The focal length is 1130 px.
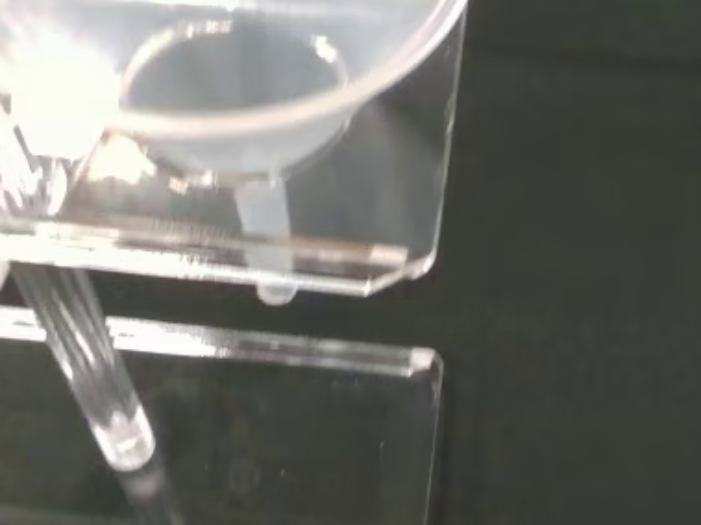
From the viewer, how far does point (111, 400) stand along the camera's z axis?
34.2cm

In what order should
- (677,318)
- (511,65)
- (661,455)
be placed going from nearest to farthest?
(661,455) → (677,318) → (511,65)

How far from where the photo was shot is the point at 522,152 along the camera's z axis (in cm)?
45.4

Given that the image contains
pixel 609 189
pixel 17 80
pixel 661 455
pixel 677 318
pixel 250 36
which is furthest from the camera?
pixel 609 189

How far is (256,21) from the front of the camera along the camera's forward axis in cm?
23.1

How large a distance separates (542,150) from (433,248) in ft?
0.87

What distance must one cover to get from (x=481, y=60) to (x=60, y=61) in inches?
11.85

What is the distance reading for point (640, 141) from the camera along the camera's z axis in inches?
17.98

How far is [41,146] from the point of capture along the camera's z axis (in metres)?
0.22

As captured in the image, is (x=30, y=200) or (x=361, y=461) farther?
(x=361, y=461)

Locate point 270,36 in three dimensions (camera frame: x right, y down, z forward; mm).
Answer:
(-16, -46, 230)

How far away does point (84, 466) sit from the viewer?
38.0 cm

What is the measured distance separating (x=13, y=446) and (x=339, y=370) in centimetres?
10.9

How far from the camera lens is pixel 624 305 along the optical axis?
41.1cm

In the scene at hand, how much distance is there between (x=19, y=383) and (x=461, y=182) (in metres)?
0.18

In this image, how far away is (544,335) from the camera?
1.328 feet

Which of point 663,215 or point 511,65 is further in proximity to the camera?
point 511,65

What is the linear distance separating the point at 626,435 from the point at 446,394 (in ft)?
0.21

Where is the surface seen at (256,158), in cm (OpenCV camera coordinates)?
(-1.6, -1.8, 19.4)

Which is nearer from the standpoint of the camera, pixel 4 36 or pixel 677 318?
pixel 4 36

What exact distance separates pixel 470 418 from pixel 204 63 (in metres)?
0.20

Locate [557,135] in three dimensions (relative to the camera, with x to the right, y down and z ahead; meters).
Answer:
(0.085, -0.052, 0.459)

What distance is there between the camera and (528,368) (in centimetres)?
39.7
